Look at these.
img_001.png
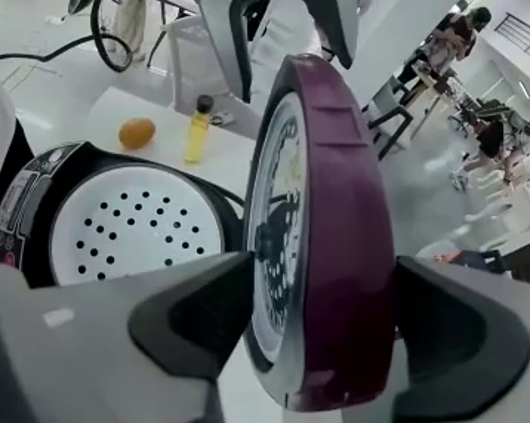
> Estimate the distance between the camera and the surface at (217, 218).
0.350 m
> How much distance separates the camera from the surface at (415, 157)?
2.087 m
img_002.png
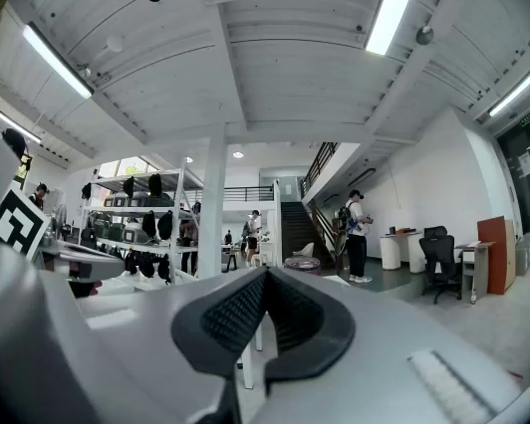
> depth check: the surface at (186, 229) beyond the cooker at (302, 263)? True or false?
True
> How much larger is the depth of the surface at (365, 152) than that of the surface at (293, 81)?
1.458 m
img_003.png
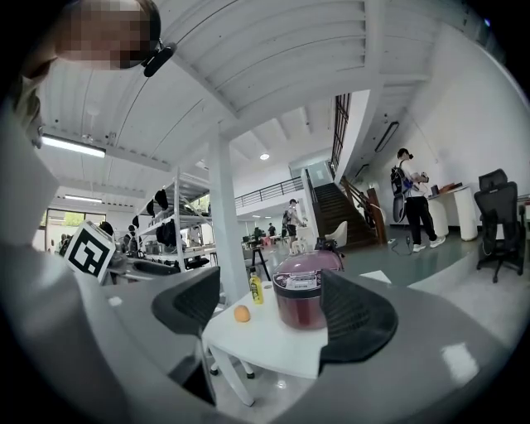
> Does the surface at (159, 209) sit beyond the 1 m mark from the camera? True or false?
True
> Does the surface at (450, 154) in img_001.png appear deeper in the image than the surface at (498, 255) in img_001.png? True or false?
True
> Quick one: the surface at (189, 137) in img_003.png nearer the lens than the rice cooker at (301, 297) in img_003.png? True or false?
False
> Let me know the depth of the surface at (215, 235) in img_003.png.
1.421 m
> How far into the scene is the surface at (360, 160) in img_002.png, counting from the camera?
3.096 m
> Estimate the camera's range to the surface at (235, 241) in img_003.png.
1.470 m
